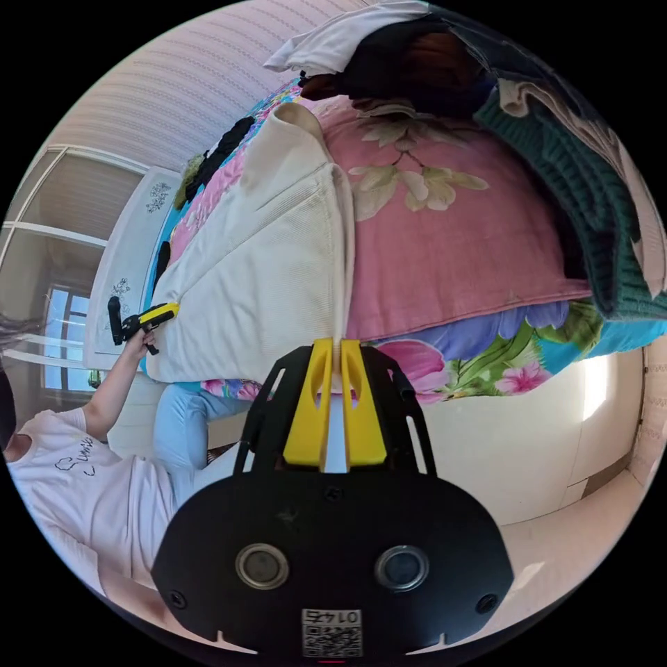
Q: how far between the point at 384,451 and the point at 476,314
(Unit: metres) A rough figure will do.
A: About 0.12 m
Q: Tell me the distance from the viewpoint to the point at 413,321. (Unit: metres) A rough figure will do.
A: About 0.15 m
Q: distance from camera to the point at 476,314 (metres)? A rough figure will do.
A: About 0.12 m
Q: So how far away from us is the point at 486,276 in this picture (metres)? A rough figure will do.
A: About 0.11 m
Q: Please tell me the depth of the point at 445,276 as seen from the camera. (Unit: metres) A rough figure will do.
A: About 0.13 m
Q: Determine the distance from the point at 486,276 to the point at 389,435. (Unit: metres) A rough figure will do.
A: About 0.13 m
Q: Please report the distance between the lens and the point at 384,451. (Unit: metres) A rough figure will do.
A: About 0.06 m
